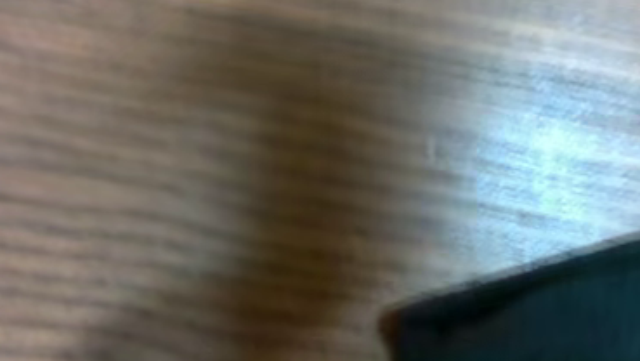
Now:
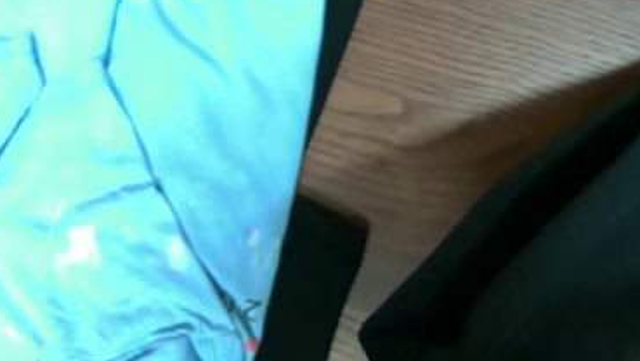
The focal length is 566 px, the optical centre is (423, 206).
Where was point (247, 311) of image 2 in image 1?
out of view
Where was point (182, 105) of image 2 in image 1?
out of view
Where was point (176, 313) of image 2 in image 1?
out of view
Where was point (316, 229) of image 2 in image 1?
out of view
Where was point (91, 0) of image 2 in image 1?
out of view
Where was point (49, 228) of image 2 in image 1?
out of view
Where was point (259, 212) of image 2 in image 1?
out of view
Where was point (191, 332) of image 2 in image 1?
out of view
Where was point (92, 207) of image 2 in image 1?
out of view
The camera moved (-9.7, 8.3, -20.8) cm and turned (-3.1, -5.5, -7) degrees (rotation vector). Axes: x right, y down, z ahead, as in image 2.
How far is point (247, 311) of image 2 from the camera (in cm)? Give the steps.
Same point in image 1: out of view, so can't triangulate
Estimated depth ~ 31.9 cm
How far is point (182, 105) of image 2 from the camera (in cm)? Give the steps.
Same point in image 1: out of view, so can't triangulate
Estimated depth ~ 30.6 cm
